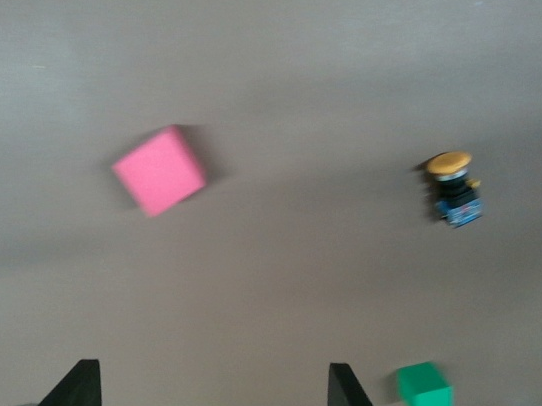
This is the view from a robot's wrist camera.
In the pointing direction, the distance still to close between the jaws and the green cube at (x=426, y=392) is 0.328 metres.
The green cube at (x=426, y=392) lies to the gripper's right.
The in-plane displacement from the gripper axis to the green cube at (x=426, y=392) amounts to 0.256 metres to the right and 0.171 metres down.
